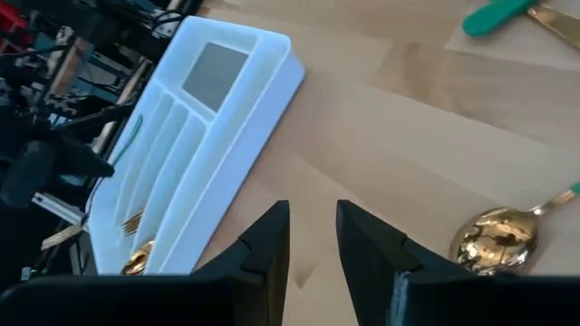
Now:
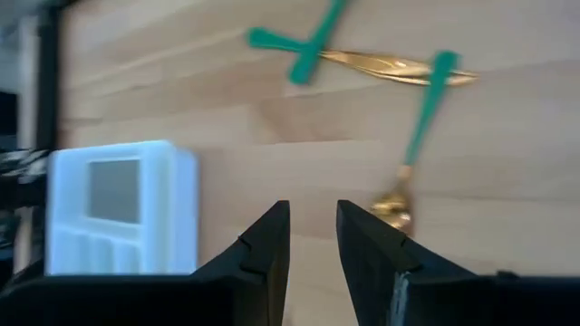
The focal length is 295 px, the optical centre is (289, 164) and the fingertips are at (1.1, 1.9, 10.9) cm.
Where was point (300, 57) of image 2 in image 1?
[492, 2]
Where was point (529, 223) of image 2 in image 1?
out of view
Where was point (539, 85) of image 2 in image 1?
out of view
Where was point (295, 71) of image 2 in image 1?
[474, 18]
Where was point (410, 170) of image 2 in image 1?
[569, 199]
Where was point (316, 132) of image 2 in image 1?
[458, 102]
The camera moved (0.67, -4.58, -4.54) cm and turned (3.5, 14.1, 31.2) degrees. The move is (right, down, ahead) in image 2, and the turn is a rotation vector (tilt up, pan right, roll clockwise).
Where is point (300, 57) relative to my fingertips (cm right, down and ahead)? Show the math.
In image 1: (492, 2)
Lens distortion: small
Without the rotation = (492, 2) rotated by (-3.5, -14.1, -31.2) degrees = (307, -16)
Parallax in y = -16 − 57 = -73 px
Pixels from centre = -16 − 164 = -180 px
Depth = (focal length × move down − pixels from centre × move ahead) ÷ parallax = (295 × (-4.58) − (-180) × (-4.54)) ÷ (-73) = (-1351.1 − 817.2) ÷ (-73) = -2168.3 ÷ (-73) = 29.7 cm
Right of the camera = (x − centre x) × depth ÷ focal length = (300 − 289) × 29.7 ÷ 295 = 1.1 cm
Down from the camera = (y − centre y) × depth ÷ focal length = (57 − 164) × 29.7 ÷ 295 = -10.8 cm
Offset = (right, down, depth) − fingertips = (1.1, -10.8, 29.7) − (1.1, 1.9, 10.9) = (0.0, -12.7, 18.8) cm
Is that point where the fingertips would close? no
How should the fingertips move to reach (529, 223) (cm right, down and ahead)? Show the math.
In image 1: out of view, so can't triangulate
Estimated depth ≈ 20.4 cm
Right of the camera ≈ 16.8 cm
Down from the camera ≈ 4.1 cm
Offset = (right, down, depth) − fingertips = (16.8, 4.1, 20.4) − (1.1, 1.9, 10.9) = (15.7, 2.2, 9.5) cm
Is that point where the fingertips would close? no
